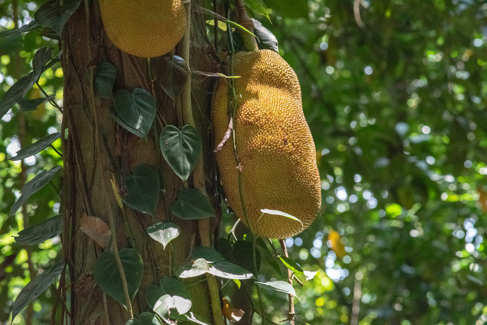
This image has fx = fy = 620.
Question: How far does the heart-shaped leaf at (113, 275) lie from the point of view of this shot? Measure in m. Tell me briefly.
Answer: Roughly 1.43 m from the viewpoint.

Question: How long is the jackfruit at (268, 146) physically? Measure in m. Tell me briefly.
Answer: About 0.48 m, I think.

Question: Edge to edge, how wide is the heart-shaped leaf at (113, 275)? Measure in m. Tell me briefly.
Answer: I'd say 0.11 m.

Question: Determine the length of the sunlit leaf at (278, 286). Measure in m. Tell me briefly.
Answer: Best guess, 0.10 m.

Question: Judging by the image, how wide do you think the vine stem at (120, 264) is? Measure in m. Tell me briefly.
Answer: I'd estimate 0.01 m.

